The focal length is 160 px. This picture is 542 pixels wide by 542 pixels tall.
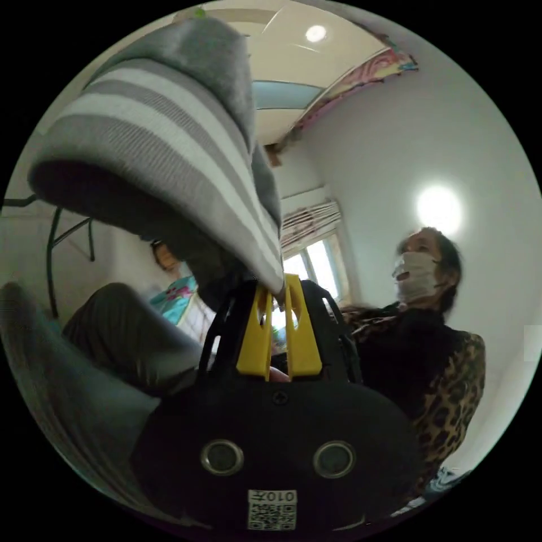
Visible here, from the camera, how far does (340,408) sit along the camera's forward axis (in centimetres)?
4.1

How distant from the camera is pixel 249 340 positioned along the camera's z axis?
7.4cm

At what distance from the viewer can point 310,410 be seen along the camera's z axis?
0.042 metres

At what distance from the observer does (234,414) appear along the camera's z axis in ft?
0.136

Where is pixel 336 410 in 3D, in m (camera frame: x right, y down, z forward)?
(0.022, 0.046, 0.041)

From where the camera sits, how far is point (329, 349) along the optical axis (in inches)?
2.67

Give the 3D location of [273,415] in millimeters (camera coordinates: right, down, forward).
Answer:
(0, 46, 42)

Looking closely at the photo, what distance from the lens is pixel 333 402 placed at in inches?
1.71

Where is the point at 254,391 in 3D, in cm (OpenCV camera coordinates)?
(-0.7, 4.1, 4.9)

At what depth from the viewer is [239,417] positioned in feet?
0.134

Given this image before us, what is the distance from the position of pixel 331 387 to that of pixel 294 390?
0.045 feet

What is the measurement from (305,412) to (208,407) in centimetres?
3.4

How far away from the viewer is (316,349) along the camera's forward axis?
6.8 centimetres

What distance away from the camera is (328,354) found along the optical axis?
0.216 ft
